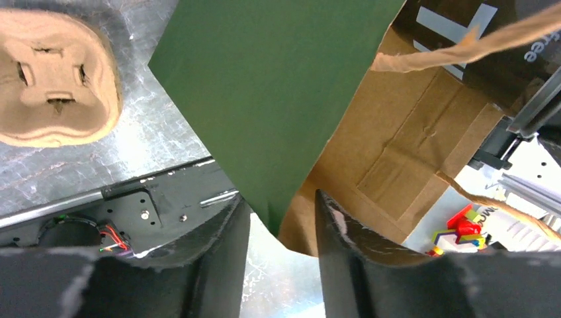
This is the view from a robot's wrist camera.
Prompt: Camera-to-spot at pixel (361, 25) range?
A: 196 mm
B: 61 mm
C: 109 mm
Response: C

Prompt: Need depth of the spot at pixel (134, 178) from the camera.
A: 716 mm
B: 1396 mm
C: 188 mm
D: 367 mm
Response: D

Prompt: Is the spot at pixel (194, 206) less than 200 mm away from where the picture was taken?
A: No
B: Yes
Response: A

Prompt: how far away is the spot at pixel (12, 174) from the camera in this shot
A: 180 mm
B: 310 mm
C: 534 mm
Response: B

